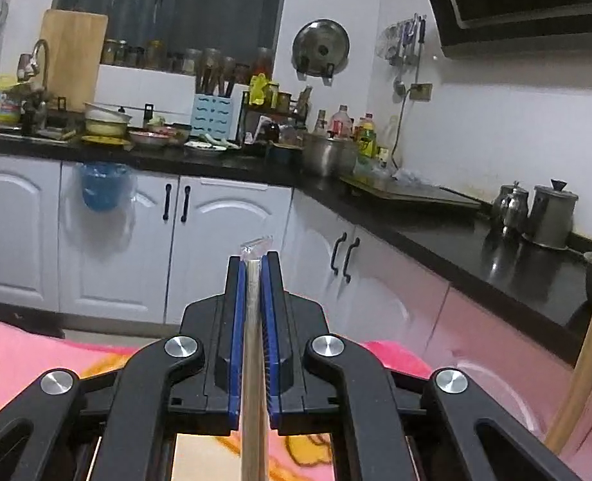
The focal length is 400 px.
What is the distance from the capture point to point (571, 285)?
63.0 cm

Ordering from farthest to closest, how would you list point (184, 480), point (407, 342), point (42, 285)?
1. point (42, 285)
2. point (407, 342)
3. point (184, 480)

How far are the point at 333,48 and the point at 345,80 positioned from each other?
0.595 feet

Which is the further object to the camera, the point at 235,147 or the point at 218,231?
the point at 235,147

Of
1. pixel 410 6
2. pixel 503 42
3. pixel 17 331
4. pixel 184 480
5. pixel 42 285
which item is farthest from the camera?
pixel 410 6

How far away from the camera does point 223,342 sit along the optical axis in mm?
82

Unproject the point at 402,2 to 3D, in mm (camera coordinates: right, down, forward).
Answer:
(575, -1165, 1690)

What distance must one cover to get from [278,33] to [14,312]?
1.73 metres

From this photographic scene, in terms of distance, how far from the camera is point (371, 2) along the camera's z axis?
1827 mm

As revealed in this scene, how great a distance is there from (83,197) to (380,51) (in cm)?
156.6

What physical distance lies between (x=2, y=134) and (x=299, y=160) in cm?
115.3

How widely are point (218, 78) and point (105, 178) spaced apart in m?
0.88

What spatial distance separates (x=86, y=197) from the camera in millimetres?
1121

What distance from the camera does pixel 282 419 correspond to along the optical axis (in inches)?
2.78

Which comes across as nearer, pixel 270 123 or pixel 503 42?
pixel 503 42

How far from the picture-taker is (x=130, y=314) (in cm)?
140.3

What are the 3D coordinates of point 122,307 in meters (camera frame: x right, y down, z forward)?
(-0.641, 0.271, 1.382)

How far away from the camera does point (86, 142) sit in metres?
1.21

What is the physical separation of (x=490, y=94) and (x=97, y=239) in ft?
4.90

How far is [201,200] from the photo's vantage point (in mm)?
1328

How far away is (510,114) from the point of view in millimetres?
1167

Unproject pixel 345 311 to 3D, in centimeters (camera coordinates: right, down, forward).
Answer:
(13.7, 19.6, 107.2)

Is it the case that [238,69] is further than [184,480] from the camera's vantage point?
Yes
